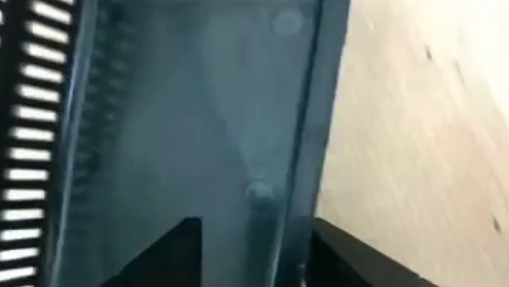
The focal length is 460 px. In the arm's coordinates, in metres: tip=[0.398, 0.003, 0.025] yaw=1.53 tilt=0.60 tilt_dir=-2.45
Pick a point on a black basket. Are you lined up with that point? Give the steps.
Black basket: pixel (129, 29)
Spot straight below the gripper: (282, 231)
Error right in the picture ≈ -0.051 m
Error up in the picture ≈ 0.067 m
Picture right, in the arm's axes = (cos(yaw), sin(yaw)) = (cos(1.53), sin(1.53)) = (0.041, 0.999)
Picture up, in the arm's axes = (-sin(yaw), cos(yaw)) = (-0.999, 0.041)
Move = error right × picture right + error up × picture up = -0.051 × (0.041, 0.999) + 0.067 × (-0.999, 0.041) = (-0.069, -0.048) m
Target = tip + move = (0.398, 0.003) + (-0.069, -0.048) = (0.329, -0.045) m
Length of the move = √((-0.069)² + (-0.048)²) = 0.084 m
Lined up (within 0.02 m)? 0.084 ≥ 0.02, so no
